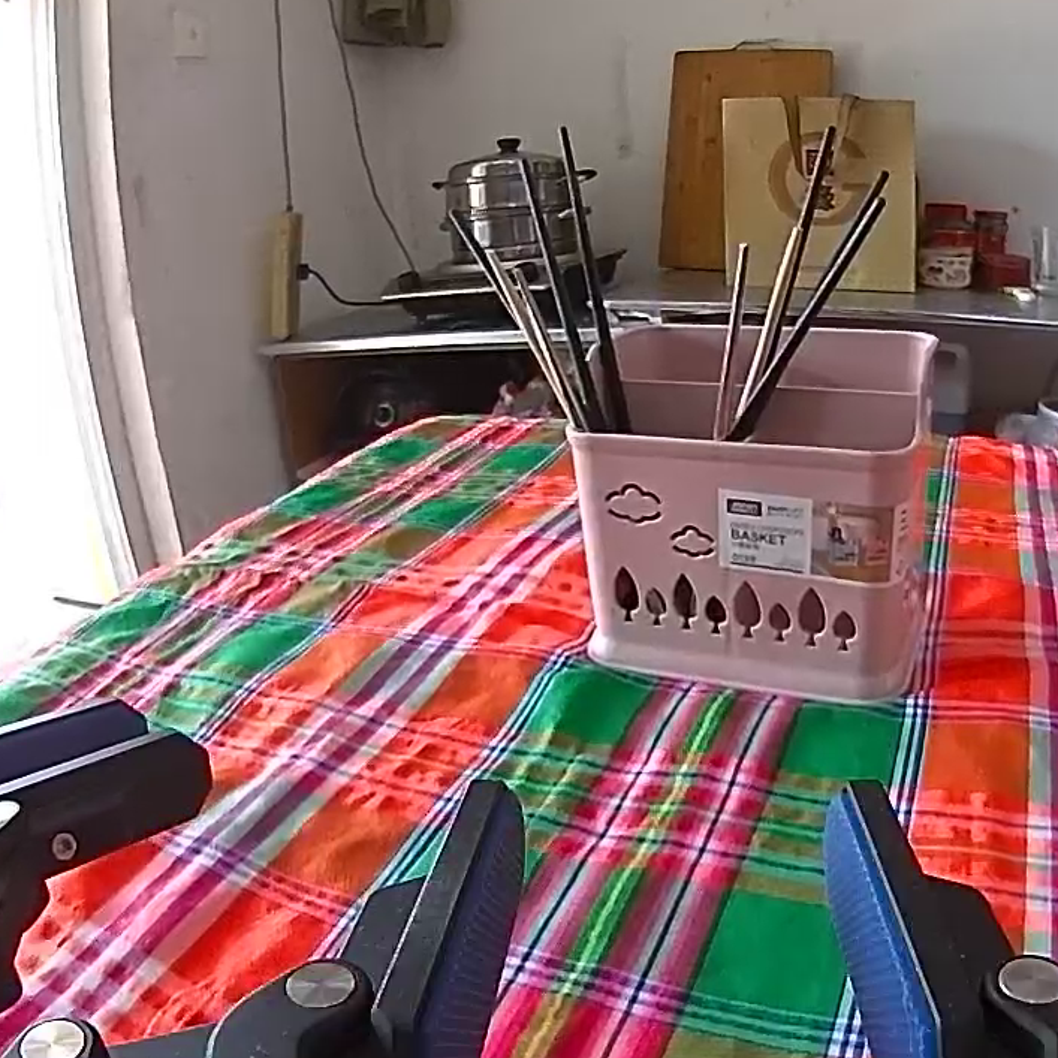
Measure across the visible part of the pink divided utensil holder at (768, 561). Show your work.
Physical size ~ 14.6 cm
Opposite edges: (578, 502), (925, 518)
Size in pixels = sqrt((925 - 578)**2 + (518 - 502)**2) = 347 px
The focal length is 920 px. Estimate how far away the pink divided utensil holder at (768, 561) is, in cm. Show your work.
Distance = focal length * physical size / size in pixels = 920 * 14.6 / 347 = 38.7 cm
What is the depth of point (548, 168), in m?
1.484
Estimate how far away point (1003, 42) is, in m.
1.395
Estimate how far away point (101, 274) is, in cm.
123.5
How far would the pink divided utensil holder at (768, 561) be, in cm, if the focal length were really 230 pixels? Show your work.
Distance = focal length * physical size / size in pixels = 230 * 14.6 / 347 = 9.7 cm
